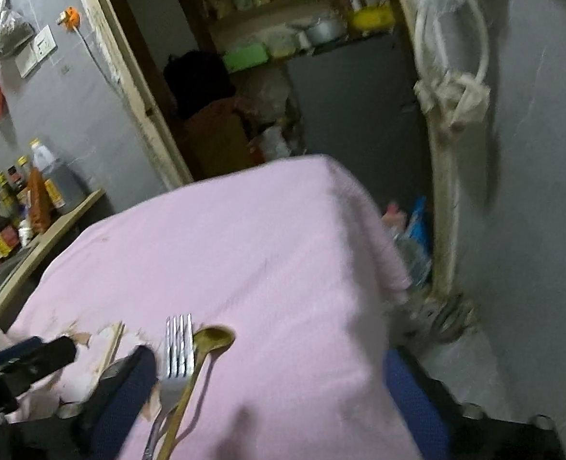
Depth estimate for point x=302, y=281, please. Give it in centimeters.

Close to 20.5 cm.

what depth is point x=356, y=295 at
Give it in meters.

I'd estimate 0.189 m.

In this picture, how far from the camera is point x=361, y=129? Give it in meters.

The depth is 0.999 m.

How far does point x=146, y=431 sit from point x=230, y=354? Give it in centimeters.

7.2 cm or so.

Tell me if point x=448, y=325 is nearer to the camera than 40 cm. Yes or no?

No.

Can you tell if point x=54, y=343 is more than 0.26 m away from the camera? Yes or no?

No.

